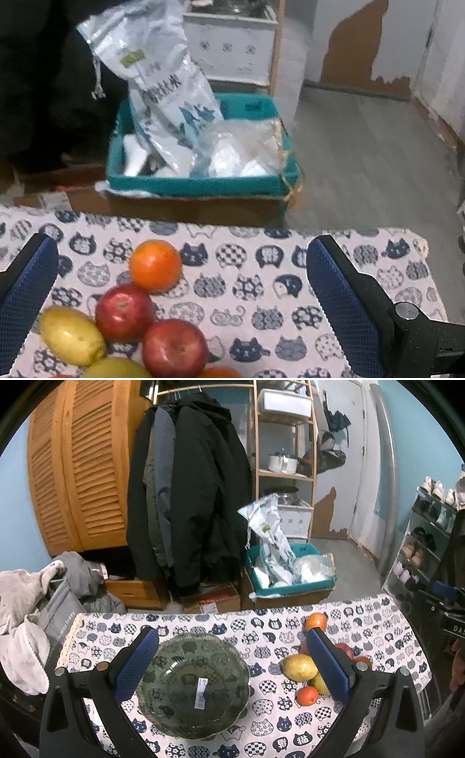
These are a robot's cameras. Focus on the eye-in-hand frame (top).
The nearer to the camera, of the point at (153, 107) and the worktop located at (386, 266), is the worktop located at (386, 266).
As far as I can tell, the point at (457, 142) is 1.456 m from the camera.
The estimated depth of the point at (100, 249) from the camera is 0.443 m.
